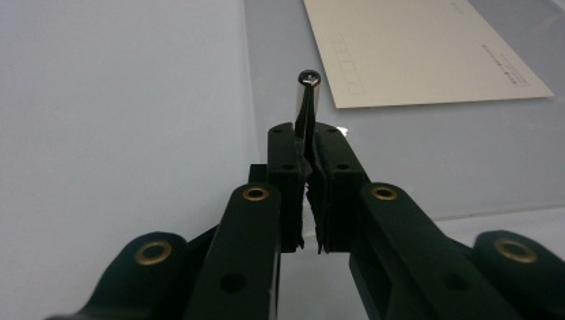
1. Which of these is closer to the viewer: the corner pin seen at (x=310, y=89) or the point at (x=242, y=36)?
The corner pin seen at (x=310, y=89).
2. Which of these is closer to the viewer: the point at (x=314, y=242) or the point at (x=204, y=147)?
The point at (x=314, y=242).
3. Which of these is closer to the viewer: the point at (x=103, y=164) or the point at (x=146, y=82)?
The point at (x=103, y=164).
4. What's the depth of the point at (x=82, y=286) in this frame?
4 inches.
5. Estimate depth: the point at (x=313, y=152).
4 inches.
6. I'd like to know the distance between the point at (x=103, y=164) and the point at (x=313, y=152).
4 inches.
